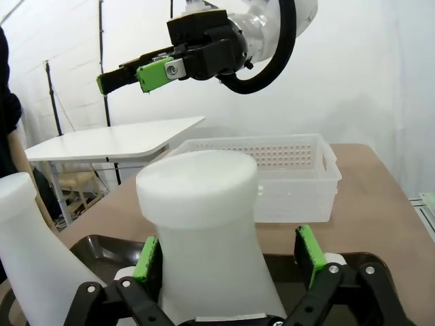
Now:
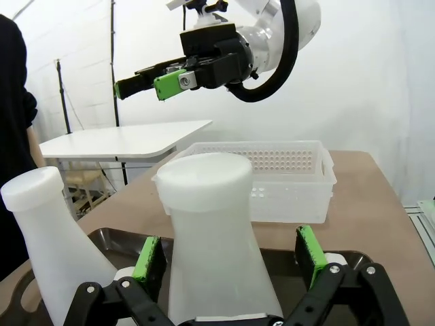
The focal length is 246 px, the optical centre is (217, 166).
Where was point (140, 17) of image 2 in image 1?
[129, 15]
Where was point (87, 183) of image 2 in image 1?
[80, 185]
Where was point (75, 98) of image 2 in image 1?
[66, 100]
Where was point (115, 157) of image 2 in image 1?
[106, 157]
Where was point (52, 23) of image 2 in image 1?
[41, 24]
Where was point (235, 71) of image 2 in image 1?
[228, 59]
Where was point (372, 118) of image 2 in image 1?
[368, 110]
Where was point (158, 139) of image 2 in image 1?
[150, 138]
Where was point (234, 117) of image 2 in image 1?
[227, 112]
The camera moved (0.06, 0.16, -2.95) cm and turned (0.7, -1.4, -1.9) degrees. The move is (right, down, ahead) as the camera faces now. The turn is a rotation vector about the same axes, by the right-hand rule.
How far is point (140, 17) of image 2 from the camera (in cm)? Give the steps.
Match in image 1: (129, 15)
Lens distortion: too large to triangulate
Depth by eye ≈ 157.2 cm
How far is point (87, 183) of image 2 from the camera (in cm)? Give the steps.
Match in image 1: (80, 185)
Lens distortion: too large to triangulate
Depth by eye ≈ 228.0 cm
